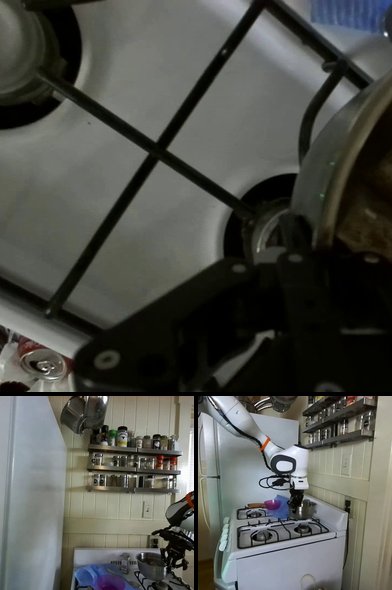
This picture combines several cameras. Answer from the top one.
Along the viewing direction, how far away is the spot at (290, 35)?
roughly 24.9 cm
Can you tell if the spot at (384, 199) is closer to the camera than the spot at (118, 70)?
yes
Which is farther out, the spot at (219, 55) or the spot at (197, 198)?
the spot at (197, 198)
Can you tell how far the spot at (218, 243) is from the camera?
roughly 27.7 cm
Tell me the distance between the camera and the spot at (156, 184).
roughly 26.5 cm
